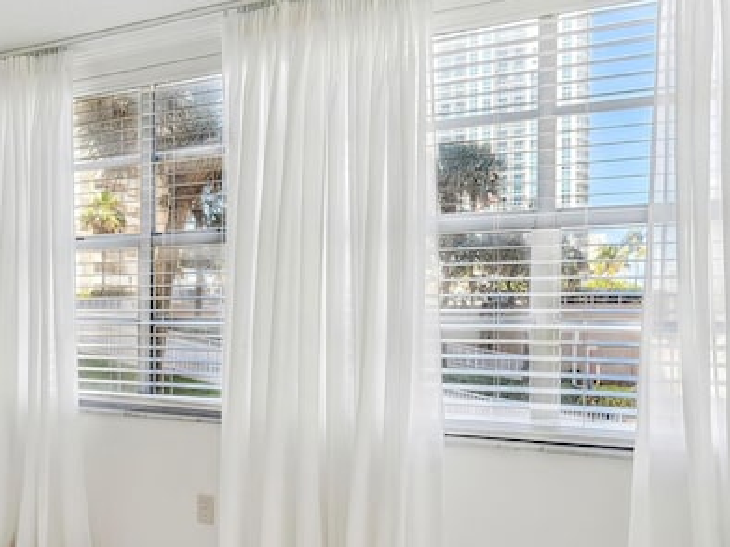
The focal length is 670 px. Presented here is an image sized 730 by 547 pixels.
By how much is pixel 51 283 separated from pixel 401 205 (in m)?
1.64

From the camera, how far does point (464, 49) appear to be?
251 centimetres

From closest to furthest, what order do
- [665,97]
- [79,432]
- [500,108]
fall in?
[665,97]
[500,108]
[79,432]

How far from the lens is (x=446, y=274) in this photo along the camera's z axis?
8.22ft

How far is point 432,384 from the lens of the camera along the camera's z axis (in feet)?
7.52

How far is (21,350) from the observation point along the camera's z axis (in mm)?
2939

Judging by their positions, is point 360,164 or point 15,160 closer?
point 360,164

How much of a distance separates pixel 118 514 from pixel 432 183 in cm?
204

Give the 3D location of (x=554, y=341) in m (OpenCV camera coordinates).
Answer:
(0.65, 0.24, 2.35)

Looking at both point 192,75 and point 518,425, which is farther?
point 192,75

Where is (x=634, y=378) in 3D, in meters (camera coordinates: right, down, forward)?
(0.88, 0.35, 2.25)

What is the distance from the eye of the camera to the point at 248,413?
98.6 inches

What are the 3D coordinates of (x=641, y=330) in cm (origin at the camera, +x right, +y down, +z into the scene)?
(83, 17, 207)

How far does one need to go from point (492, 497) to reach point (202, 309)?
145 cm

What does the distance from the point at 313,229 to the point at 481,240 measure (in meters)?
0.61

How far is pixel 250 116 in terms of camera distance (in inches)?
101

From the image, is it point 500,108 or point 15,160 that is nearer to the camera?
point 500,108

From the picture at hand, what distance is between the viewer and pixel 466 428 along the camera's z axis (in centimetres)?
242

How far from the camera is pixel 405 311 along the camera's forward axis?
2.30 metres

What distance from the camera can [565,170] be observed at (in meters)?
2.39

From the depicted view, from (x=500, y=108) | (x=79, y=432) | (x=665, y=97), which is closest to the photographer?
(x=665, y=97)

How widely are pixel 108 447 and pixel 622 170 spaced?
7.95 ft

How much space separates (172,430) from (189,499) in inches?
12.0
